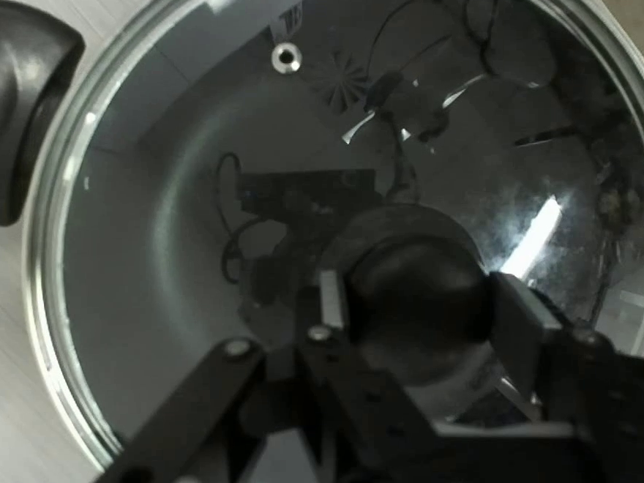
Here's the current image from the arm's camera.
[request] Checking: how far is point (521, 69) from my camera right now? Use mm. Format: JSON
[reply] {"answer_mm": 211}
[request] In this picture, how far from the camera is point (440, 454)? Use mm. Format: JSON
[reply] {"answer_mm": 82}
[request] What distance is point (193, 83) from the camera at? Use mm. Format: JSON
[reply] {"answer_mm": 197}
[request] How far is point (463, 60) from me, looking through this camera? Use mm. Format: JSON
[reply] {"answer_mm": 210}
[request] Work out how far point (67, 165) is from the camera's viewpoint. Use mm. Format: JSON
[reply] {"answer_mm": 192}
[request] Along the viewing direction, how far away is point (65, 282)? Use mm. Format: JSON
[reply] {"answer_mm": 198}
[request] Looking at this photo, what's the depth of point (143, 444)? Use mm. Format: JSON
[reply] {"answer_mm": 90}
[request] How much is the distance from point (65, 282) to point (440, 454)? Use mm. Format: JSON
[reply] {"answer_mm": 163}
